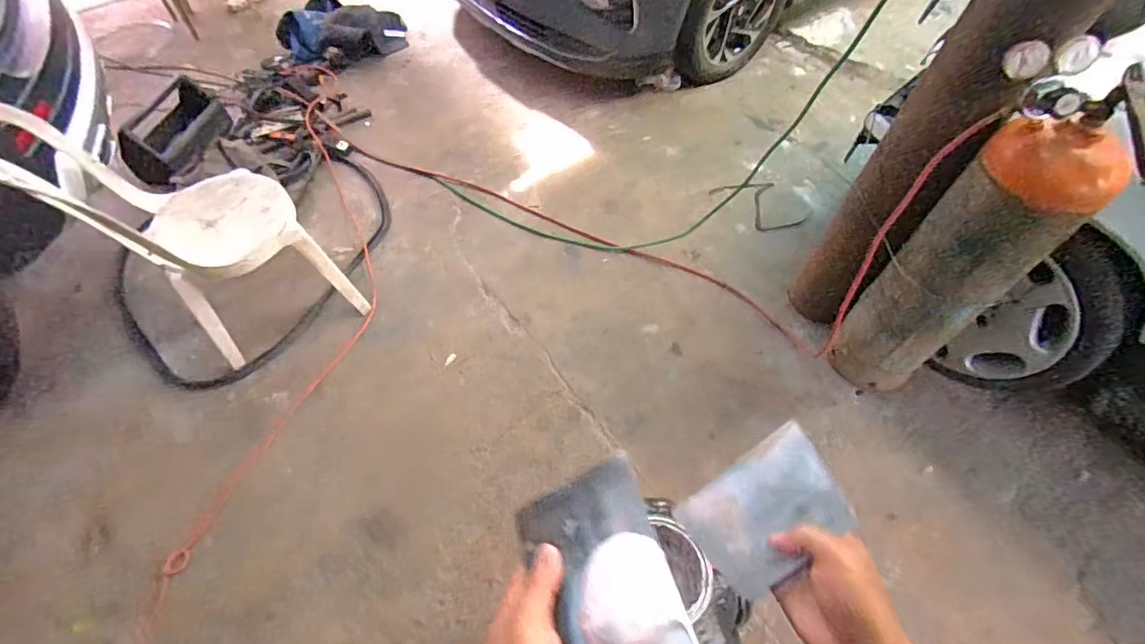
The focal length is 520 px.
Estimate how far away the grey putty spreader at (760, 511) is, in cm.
45.3
